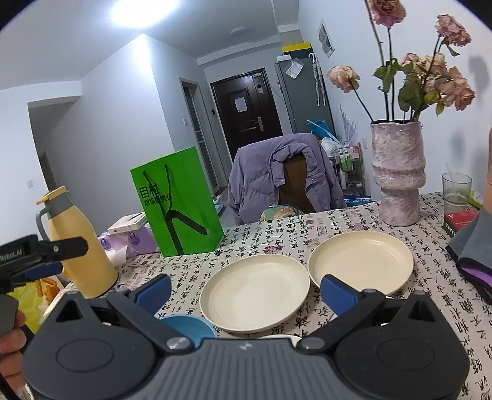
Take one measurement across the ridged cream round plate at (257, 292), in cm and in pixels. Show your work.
Real size ≈ 20.0 cm
Opposite edges: (202, 313), (308, 273)
Size in pixels = √((308 − 202)² + (313 − 273)²) = 113 px
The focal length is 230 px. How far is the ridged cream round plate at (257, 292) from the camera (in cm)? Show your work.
Depth = focal length × real size ÷ size in pixels = 230 × 20.0 ÷ 113 = 40.7 cm
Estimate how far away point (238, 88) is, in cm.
423.8
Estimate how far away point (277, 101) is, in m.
4.234
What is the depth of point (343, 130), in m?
2.193
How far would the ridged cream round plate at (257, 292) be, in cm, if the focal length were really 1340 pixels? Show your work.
Depth = focal length × real size ÷ size in pixels = 1340 × 20.0 ÷ 113 = 237.2 cm
